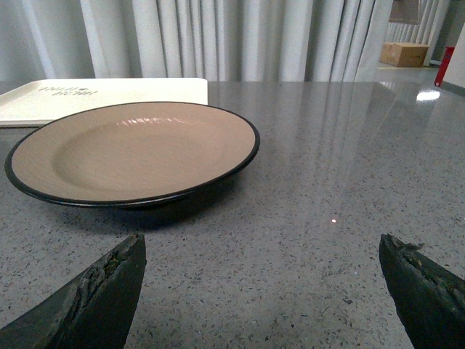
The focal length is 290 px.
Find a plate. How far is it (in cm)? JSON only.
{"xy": [146, 153], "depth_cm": 31.2}
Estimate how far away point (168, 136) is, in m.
0.335
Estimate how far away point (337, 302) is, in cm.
17.9
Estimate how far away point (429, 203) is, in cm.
27.1
